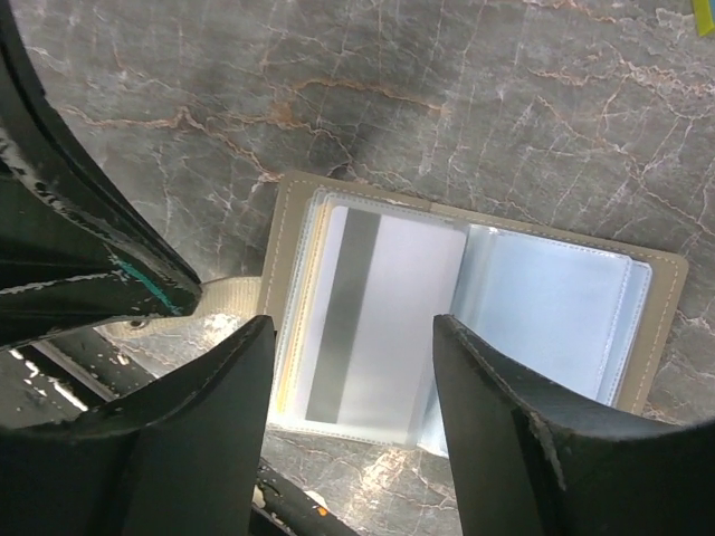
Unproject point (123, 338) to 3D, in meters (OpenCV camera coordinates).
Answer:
(-0.112, 0.034, 0.230)

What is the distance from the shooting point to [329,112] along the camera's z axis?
0.668 feet

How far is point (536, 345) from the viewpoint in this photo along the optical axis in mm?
192

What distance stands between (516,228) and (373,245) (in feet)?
0.193

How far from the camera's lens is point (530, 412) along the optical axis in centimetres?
7.4

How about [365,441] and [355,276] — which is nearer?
[355,276]

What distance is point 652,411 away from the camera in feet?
0.630

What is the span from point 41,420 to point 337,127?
0.677ft

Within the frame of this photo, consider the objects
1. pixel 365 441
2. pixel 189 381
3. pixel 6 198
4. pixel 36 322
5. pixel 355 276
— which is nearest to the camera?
pixel 189 381

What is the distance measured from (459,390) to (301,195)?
0.103 meters

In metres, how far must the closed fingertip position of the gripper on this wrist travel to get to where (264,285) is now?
0.057

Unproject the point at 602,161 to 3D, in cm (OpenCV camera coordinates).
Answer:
(9.6, -4.2, 18.7)

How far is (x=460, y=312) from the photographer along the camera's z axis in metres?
0.192

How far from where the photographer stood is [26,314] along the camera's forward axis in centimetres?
14.4

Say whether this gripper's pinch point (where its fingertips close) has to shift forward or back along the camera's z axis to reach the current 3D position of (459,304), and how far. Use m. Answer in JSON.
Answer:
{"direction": "forward", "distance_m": 0.042}

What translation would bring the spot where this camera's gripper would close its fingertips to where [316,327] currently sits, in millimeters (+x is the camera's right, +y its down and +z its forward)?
(-15, 6, 41)

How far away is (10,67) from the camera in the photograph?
0.347 feet

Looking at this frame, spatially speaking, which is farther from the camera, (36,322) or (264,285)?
(264,285)

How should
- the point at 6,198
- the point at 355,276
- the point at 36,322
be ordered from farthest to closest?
the point at 355,276
the point at 36,322
the point at 6,198

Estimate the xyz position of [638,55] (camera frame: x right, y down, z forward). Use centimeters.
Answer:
(10.7, -8.1, 18.2)

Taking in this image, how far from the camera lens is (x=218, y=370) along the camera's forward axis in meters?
0.098

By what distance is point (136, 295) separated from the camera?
0.523ft

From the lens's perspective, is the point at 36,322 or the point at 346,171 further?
the point at 346,171

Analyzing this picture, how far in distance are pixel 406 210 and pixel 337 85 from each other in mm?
62

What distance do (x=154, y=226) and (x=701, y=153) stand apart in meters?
0.228

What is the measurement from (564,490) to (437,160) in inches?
6.23

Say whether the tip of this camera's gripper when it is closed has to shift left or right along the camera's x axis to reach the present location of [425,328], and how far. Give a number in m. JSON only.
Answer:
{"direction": "right", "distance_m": 0.028}
